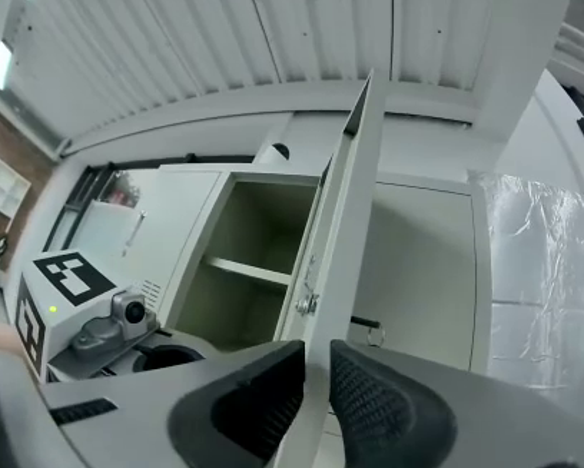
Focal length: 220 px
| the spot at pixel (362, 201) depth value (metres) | 0.128 |
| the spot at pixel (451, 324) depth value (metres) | 0.272 |
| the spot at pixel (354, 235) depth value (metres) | 0.123 |
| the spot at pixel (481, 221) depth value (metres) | 0.316 |
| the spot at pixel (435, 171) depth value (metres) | 0.907 |
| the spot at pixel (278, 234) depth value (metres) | 0.823 |
